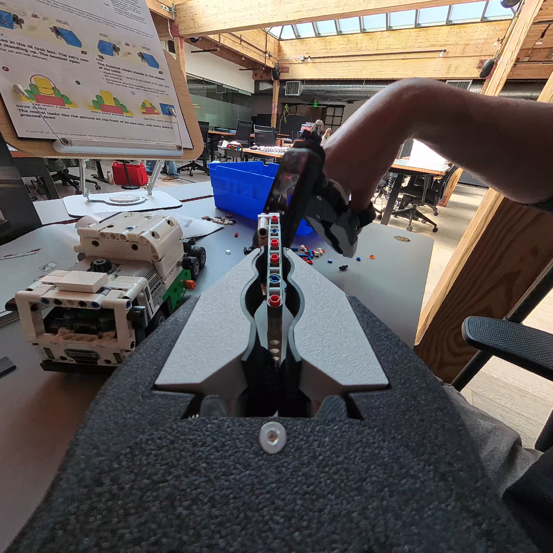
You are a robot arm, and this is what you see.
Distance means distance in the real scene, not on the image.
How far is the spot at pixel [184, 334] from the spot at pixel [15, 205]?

17.6 inches

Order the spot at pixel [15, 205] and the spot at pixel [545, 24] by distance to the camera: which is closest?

the spot at pixel [15, 205]

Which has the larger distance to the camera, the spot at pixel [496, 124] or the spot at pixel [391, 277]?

the spot at pixel [391, 277]

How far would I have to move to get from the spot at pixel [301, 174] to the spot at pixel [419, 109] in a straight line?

5.0 inches

